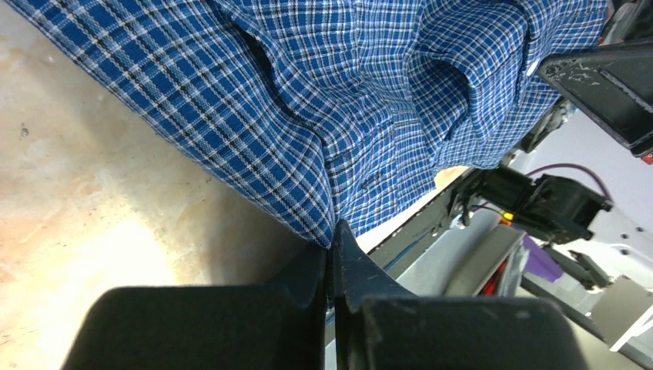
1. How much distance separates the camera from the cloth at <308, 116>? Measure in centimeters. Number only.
12.7
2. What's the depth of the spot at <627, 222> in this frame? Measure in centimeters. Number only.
41.7
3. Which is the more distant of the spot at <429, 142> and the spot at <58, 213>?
spot at <429, 142>
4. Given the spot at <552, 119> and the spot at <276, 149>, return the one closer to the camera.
spot at <276, 149>
